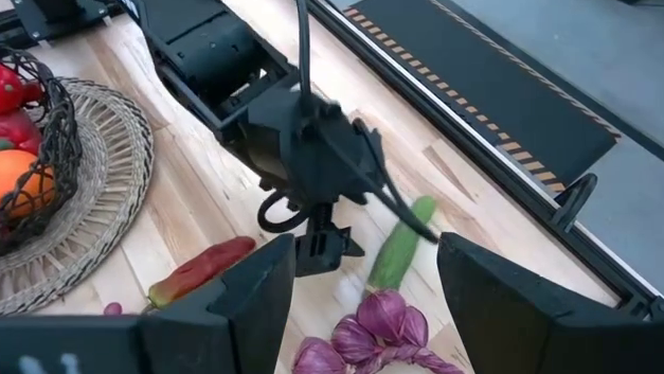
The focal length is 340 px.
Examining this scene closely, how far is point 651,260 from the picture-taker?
1244 millimetres

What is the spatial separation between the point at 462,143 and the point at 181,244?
0.405 metres

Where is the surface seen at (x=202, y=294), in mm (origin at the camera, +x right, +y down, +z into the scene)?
(-26, 21, 69)

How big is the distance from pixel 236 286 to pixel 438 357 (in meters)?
0.334

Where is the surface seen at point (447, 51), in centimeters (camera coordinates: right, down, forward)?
(58.6, -68.7, 175.2)

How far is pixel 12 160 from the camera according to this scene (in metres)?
0.391

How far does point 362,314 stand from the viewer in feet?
1.103

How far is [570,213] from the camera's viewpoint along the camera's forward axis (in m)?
0.416

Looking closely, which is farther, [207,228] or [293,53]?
[293,53]

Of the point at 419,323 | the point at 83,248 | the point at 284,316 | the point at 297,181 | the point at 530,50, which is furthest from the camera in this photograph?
the point at 530,50

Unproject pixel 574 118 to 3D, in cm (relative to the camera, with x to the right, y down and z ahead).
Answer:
(109.2, -31.0, 153.7)

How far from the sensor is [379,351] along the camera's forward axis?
0.333 m

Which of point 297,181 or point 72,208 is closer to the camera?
point 297,181

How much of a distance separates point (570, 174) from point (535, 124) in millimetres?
265

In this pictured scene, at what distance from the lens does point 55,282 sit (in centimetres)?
40.0

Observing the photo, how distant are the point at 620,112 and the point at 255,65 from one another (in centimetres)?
193.7

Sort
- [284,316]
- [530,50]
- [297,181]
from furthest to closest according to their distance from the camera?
[530,50] > [297,181] > [284,316]

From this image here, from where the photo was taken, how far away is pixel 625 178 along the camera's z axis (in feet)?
4.632

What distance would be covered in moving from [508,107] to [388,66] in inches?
48.44

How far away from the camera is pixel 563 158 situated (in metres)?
1.431

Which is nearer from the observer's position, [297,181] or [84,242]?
[297,181]

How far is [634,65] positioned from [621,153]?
2.057 ft

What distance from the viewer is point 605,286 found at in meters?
0.407
